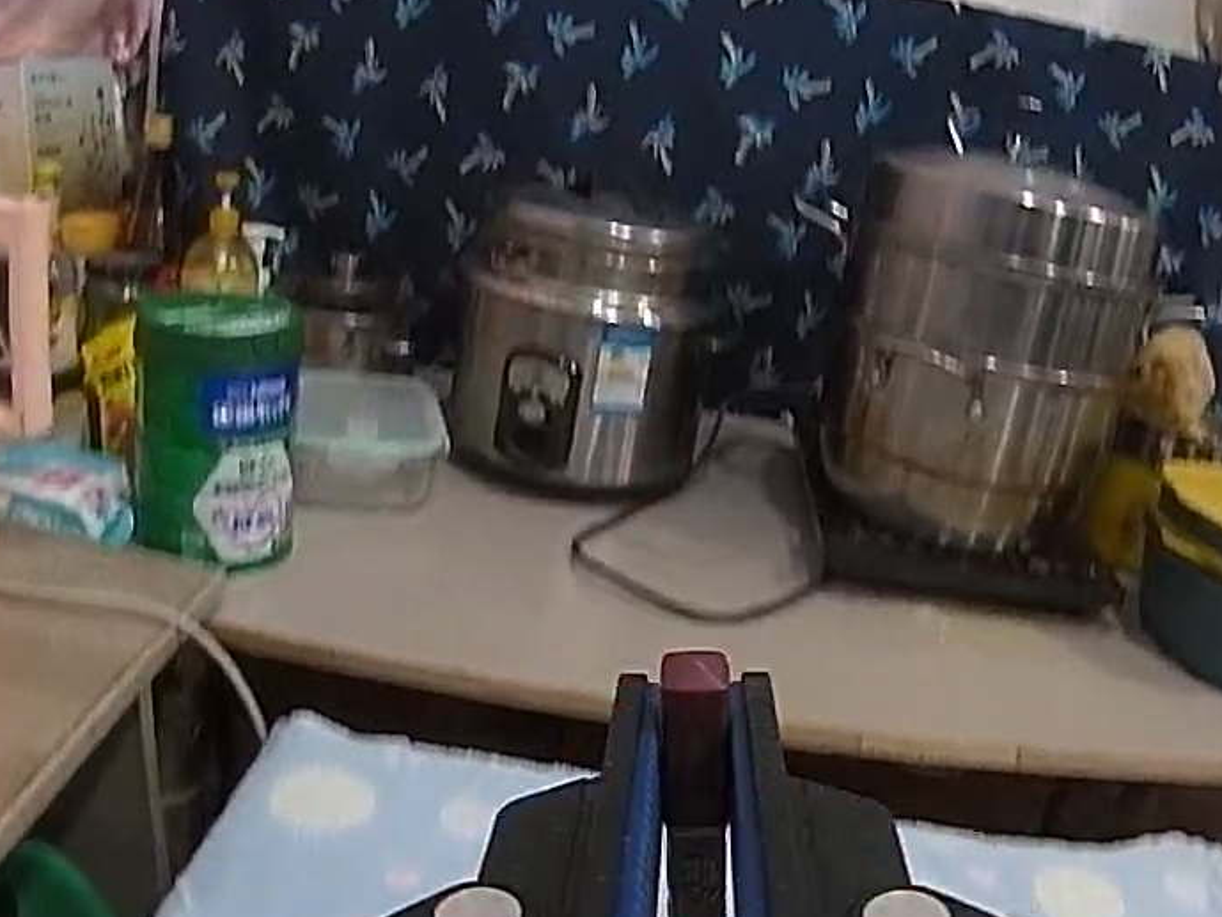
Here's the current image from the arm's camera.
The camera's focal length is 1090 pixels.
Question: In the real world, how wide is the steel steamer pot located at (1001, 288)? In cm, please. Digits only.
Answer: 24.6

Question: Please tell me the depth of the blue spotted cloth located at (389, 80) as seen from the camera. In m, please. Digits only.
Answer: 1.155

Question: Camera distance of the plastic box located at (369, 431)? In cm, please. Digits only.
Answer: 88.1

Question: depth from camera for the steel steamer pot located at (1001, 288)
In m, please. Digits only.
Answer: 0.839

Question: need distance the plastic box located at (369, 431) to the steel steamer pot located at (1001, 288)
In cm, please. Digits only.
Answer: 52.7

